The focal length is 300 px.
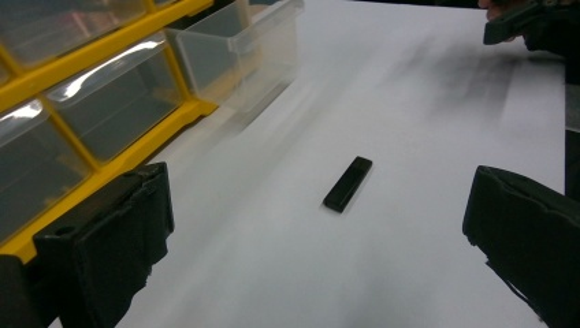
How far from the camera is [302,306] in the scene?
0.630 feet

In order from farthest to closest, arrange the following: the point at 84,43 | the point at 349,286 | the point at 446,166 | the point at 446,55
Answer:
the point at 446,55 > the point at 446,166 > the point at 84,43 > the point at 349,286

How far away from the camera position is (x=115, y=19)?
0.248 metres

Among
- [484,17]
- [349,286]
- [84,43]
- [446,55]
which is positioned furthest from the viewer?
[484,17]

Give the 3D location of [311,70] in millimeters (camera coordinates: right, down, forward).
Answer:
(29, -130, 411)

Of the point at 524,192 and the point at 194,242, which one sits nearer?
the point at 524,192

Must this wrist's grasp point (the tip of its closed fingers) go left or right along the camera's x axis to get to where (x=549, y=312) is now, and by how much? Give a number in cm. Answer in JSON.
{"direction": "right", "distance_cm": 4.9}

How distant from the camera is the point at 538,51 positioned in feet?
1.251

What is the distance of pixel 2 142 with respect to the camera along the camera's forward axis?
7.60 inches

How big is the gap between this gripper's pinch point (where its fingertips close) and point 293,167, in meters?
0.169

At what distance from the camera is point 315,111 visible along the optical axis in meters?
0.342

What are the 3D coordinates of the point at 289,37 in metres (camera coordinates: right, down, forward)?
(-0.001, -0.145, 0.338)

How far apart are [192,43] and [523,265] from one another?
289 millimetres

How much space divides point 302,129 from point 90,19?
0.207 meters

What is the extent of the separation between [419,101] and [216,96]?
22.5cm

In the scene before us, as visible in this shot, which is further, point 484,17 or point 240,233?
point 484,17

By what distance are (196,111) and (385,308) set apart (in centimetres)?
27.1

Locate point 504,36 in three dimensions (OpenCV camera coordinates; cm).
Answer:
(19.2, -11.5, 26.4)

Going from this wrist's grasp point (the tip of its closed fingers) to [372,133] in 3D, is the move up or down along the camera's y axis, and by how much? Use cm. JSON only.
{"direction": "up", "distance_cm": 3.9}

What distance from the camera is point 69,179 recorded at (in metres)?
0.249

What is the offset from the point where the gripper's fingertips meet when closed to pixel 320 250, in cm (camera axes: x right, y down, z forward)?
(1.3, 5.6, 10.5)

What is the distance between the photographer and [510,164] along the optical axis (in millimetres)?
257

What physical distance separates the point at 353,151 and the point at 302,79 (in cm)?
15.2

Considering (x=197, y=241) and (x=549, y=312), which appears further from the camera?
(x=197, y=241)

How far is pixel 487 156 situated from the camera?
266 mm

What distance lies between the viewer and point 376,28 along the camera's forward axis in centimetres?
48.5

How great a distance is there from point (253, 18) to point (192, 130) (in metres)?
0.155
